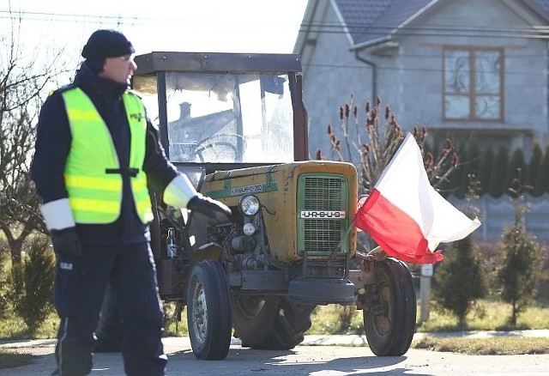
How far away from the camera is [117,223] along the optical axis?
242 inches

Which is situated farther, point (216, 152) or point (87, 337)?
point (216, 152)

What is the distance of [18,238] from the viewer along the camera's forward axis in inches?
653

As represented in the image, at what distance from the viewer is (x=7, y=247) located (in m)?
16.5

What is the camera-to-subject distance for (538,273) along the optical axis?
17891 mm

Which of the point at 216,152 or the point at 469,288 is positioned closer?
the point at 216,152

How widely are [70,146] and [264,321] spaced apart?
242 inches

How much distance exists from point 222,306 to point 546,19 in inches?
1091

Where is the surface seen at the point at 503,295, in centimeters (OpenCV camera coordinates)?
(323, 152, 1767)

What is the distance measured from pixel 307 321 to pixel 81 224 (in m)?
6.61

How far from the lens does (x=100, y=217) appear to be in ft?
20.0

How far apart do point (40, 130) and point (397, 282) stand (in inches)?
218

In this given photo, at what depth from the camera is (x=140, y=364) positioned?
622cm

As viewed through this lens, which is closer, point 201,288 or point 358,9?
point 201,288

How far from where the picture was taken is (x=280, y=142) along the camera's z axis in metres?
12.7

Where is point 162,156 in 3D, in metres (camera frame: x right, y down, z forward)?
(-0.59, -0.17, 6.63)

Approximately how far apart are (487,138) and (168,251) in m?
26.9

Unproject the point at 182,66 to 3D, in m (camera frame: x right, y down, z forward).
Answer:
(-0.91, -1.20, 12.38)

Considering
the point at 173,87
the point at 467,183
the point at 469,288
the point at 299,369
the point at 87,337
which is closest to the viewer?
the point at 87,337

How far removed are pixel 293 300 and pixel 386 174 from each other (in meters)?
1.45

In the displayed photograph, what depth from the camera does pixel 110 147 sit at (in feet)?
20.3

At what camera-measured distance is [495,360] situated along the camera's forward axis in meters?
10.7

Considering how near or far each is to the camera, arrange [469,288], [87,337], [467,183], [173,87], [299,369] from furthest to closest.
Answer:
[467,183]
[469,288]
[173,87]
[299,369]
[87,337]
